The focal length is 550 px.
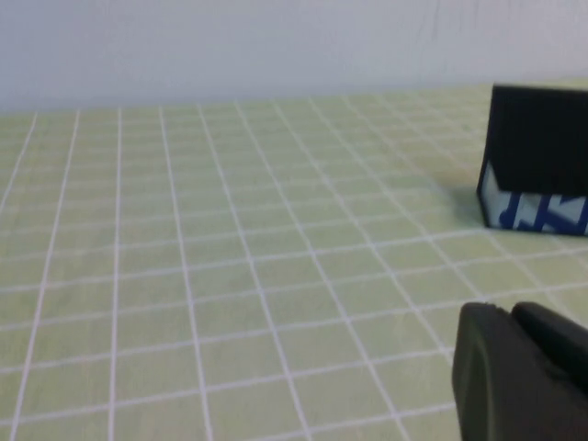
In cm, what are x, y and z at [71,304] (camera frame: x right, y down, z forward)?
(-15.1, 5.3, 38.6)

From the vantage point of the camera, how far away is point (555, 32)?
0.81 metres

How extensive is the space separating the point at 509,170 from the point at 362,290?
0.578 ft

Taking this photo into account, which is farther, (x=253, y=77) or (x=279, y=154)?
(x=253, y=77)

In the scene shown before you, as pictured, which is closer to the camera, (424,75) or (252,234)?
(252,234)

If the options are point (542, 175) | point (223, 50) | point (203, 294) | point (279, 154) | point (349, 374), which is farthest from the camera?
point (223, 50)

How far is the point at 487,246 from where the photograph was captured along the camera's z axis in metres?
0.45

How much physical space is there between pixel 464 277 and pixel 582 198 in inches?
4.84

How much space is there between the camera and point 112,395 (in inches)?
12.41

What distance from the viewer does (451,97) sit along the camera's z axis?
768mm

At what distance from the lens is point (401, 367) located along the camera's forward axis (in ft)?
1.09

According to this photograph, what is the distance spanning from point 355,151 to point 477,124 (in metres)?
0.17

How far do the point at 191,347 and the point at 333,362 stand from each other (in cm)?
8.9

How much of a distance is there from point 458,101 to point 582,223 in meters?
0.35

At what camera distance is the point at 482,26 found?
77.9 centimetres

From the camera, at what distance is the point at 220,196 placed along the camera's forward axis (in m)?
0.52

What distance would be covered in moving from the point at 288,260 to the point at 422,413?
0.17 m

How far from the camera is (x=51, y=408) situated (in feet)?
1.01

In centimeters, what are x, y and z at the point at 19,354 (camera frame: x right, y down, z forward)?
(-16.6, 7.8, 34.4)

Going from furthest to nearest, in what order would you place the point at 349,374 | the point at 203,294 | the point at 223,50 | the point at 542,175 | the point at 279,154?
the point at 223,50 > the point at 279,154 > the point at 542,175 > the point at 203,294 > the point at 349,374

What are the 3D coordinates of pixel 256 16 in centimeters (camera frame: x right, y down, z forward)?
(-4.3, -26.6, 70.5)

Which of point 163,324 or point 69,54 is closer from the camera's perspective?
point 163,324

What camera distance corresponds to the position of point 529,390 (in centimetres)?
8.6
